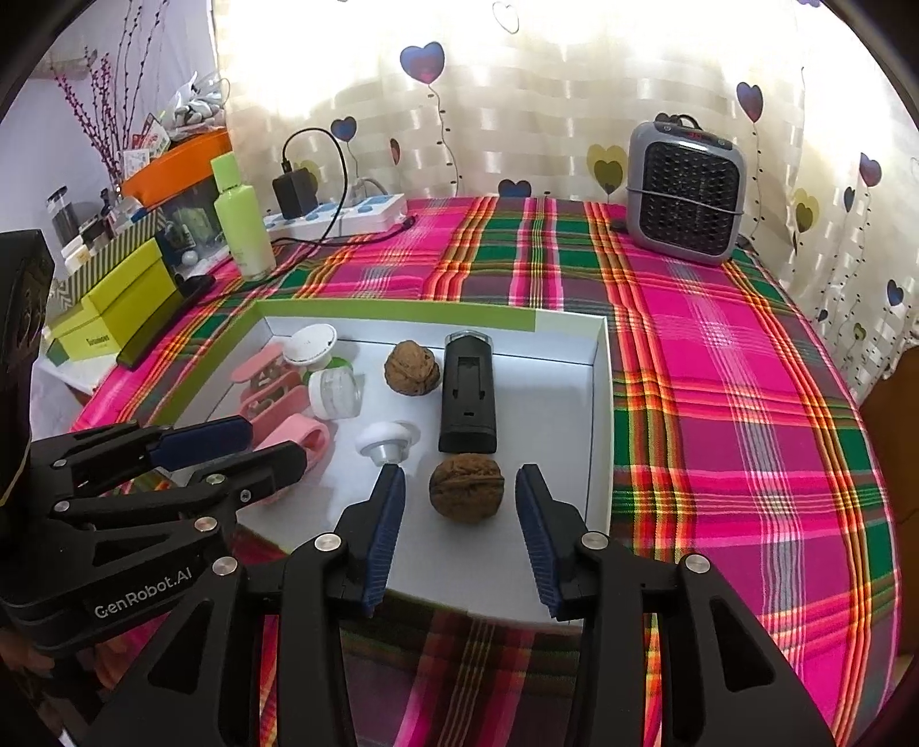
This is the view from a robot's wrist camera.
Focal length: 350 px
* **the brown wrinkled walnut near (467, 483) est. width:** 2.9 cm
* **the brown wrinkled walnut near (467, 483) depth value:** 12.9 cm
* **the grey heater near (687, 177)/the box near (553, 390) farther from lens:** the grey heater
